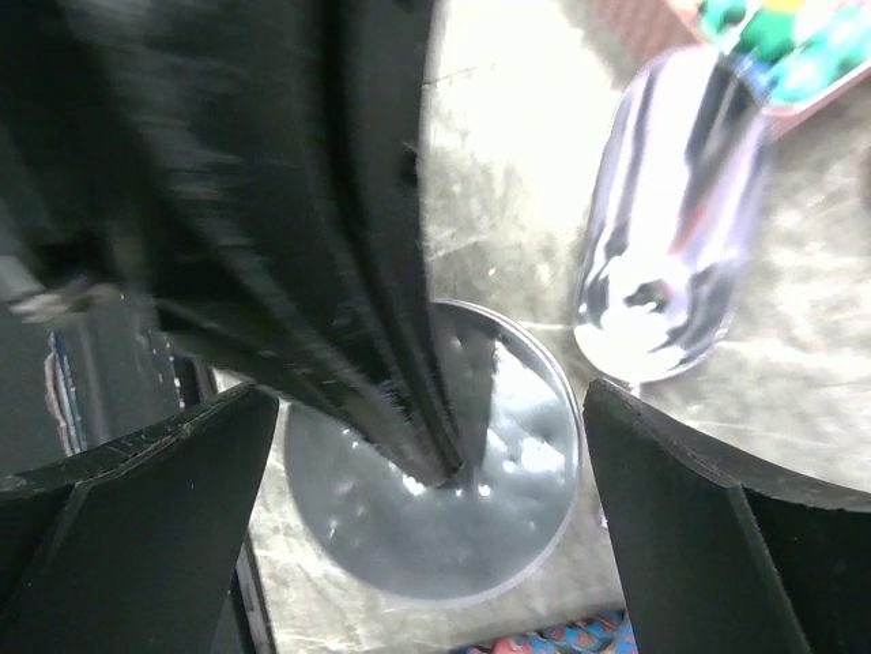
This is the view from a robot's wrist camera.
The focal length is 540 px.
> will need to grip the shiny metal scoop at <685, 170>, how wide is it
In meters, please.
0.055 meters
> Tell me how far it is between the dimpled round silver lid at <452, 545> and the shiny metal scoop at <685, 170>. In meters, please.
0.139 meters
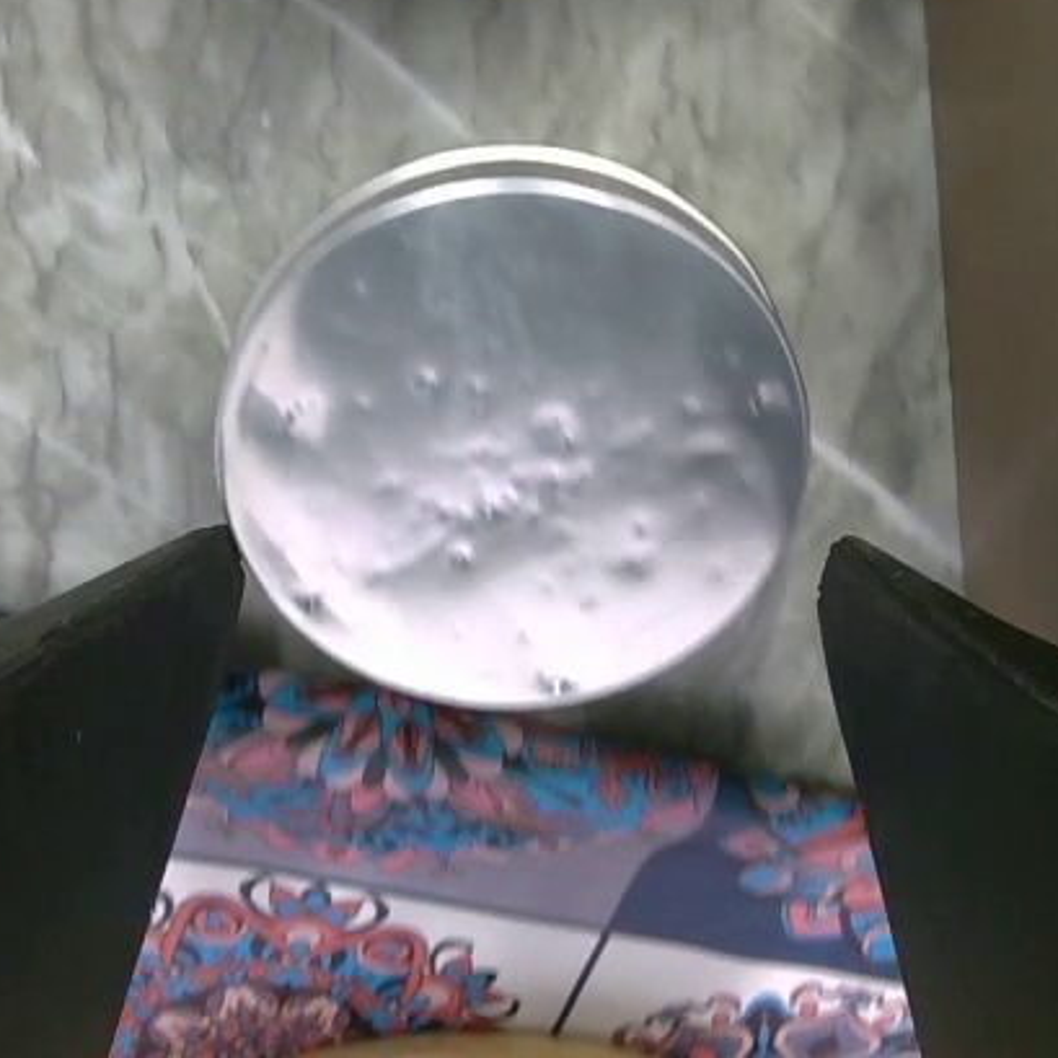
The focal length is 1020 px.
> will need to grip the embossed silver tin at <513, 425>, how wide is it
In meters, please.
0.083 meters
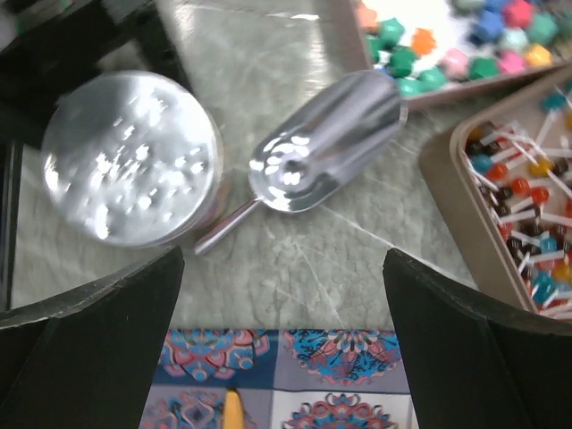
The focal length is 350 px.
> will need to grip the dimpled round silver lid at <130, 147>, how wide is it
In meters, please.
0.084 meters
